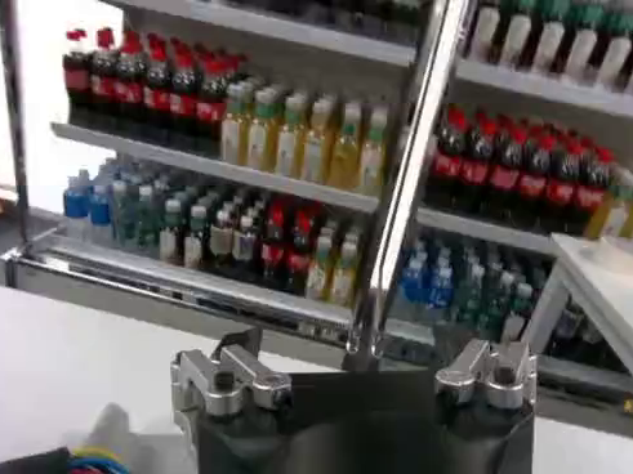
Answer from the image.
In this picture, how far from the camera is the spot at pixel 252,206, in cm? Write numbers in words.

One hundred twenty-eight centimetres

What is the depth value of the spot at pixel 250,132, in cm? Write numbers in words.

One hundred eight centimetres

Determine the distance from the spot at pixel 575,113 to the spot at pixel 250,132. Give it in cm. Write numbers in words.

Ninety-four centimetres

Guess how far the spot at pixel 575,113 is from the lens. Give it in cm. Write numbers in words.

One hundred twenty-two centimetres

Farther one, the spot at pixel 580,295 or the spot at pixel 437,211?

The spot at pixel 437,211

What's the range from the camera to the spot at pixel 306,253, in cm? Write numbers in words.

One hundred eighteen centimetres

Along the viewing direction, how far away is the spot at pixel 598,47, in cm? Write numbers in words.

Ninety-two centimetres

